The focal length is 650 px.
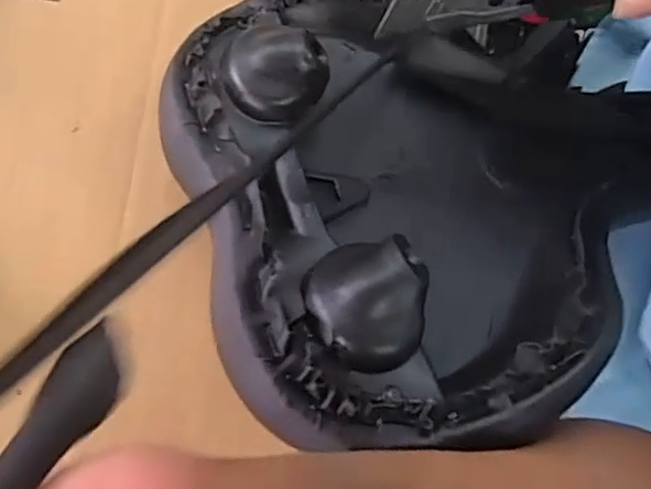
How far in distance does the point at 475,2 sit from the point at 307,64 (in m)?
0.069

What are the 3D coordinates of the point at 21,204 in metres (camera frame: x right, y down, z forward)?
(-0.129, -0.017, 0.261)

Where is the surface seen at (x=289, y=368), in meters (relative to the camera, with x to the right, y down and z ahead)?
(-0.010, 0.032, 0.175)

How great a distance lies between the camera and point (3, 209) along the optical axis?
25.9 centimetres

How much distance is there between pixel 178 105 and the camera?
0.689 feet

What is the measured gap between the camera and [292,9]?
0.790ft

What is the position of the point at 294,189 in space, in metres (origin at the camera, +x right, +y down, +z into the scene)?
(-0.011, -0.018, 0.208)

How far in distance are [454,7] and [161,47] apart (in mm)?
127

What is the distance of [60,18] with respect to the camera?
0.878 feet

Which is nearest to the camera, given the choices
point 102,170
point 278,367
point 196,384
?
point 278,367

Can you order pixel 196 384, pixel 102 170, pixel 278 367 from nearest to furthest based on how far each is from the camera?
pixel 278 367, pixel 196 384, pixel 102 170

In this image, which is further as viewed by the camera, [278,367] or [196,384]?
[196,384]

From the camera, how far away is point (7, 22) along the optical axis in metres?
0.263

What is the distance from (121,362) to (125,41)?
192mm

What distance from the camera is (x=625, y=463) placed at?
197 mm

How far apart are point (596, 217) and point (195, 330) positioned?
0.507 ft

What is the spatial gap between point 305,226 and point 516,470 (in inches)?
3.41

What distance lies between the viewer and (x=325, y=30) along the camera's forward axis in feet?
0.802

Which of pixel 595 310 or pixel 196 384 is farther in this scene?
pixel 196 384

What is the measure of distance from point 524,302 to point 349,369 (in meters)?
0.061

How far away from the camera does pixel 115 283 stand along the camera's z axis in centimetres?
13.8

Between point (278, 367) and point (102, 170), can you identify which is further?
point (102, 170)

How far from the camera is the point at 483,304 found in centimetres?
20.6
